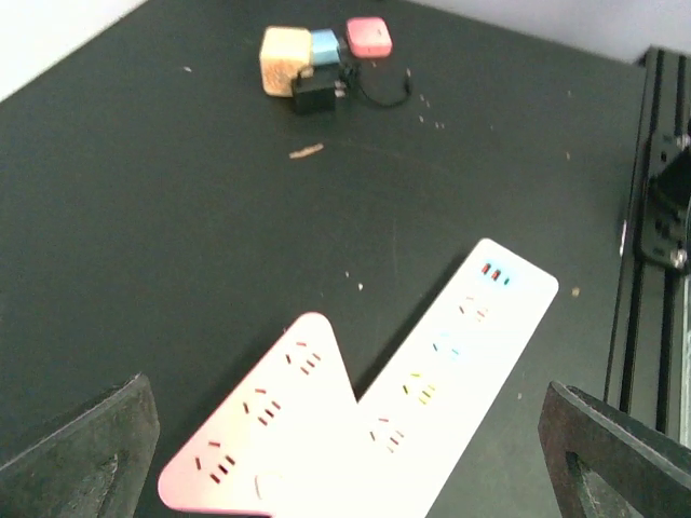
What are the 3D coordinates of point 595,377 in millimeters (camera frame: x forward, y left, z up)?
(357, -211, -98)

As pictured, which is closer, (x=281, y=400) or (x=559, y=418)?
(x=559, y=418)

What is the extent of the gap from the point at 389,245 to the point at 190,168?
23.2cm

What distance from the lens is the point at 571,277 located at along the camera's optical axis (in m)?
0.408

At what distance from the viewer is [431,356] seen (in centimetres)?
32.9

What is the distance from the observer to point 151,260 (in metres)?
0.398

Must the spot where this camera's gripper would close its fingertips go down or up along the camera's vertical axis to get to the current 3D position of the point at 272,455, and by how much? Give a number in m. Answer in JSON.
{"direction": "down", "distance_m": 0.087}

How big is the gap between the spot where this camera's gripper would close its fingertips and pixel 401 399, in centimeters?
22.9

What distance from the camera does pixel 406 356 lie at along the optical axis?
12.94 inches

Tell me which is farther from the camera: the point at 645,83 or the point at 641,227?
the point at 645,83

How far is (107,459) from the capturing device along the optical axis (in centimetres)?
7.7

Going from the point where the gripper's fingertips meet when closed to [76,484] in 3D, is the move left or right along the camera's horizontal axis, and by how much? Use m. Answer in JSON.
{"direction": "left", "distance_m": 0.045}

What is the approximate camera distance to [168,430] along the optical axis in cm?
32.1

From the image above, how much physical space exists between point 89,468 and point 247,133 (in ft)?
1.527

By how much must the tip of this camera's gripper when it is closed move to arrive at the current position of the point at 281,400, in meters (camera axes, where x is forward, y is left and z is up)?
(0.183, 0.044, -0.058)

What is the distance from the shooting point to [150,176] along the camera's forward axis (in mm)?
451

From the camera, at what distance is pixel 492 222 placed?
43.9 cm

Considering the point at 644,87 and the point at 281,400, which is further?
the point at 644,87

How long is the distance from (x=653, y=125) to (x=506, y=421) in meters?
0.449

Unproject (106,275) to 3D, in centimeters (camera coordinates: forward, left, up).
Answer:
(38.7, 22.1, -1.2)

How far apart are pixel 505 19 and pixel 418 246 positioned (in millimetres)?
482

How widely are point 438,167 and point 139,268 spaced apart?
0.327 m

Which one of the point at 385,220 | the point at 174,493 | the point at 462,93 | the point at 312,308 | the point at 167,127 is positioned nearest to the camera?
the point at 174,493

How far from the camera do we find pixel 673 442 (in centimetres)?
6.7

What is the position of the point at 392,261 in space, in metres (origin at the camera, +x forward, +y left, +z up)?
(0.409, -0.044, 0.000)

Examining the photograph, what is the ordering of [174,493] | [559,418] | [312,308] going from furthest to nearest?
1. [312,308]
2. [174,493]
3. [559,418]

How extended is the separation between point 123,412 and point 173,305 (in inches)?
12.35
